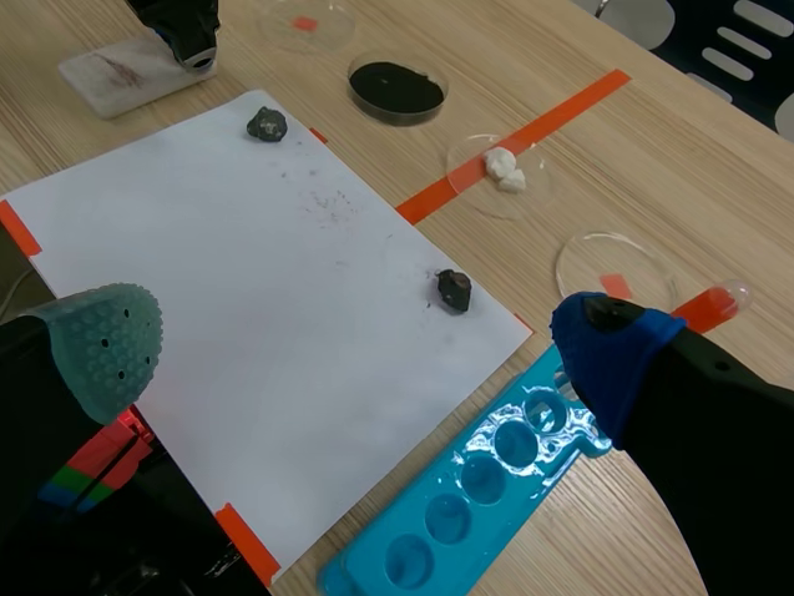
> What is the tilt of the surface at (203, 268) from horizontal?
0°
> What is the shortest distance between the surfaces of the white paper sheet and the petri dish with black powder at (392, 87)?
56 millimetres
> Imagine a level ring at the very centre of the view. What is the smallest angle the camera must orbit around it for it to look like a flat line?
59°
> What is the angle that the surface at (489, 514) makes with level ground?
9°
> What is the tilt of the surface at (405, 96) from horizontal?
3°
